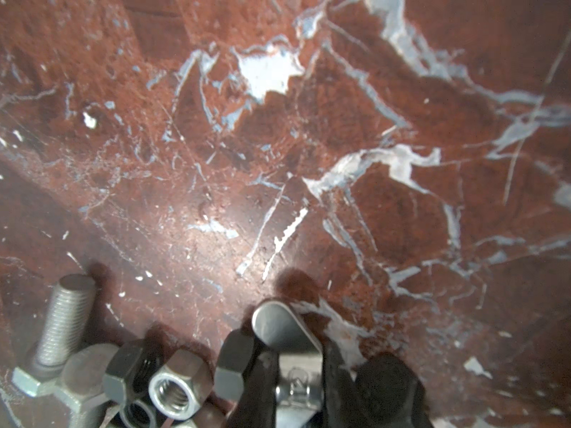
Can you measure the surface at 172,274 to the surface at 486,29?
5.3 inches

Hey, which is nearer the camera, the surface at 172,274 or the surface at 486,29?
the surface at 486,29

How far back from the lens is the surface at 292,280?
3.7 inches

